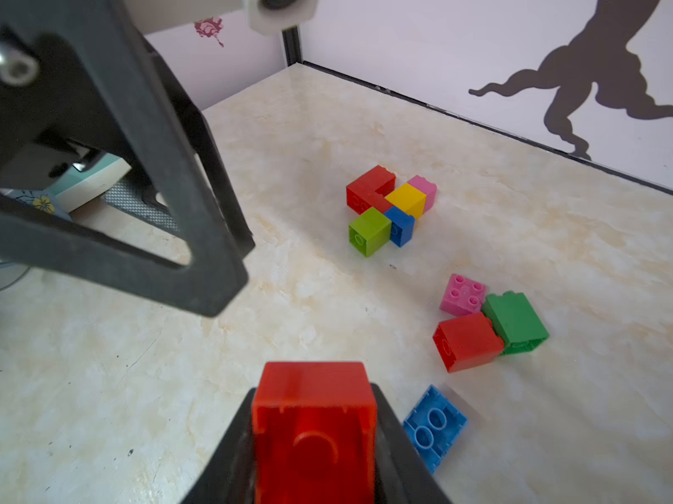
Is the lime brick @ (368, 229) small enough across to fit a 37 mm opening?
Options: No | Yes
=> No
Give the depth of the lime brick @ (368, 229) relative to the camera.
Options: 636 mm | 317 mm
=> 317 mm
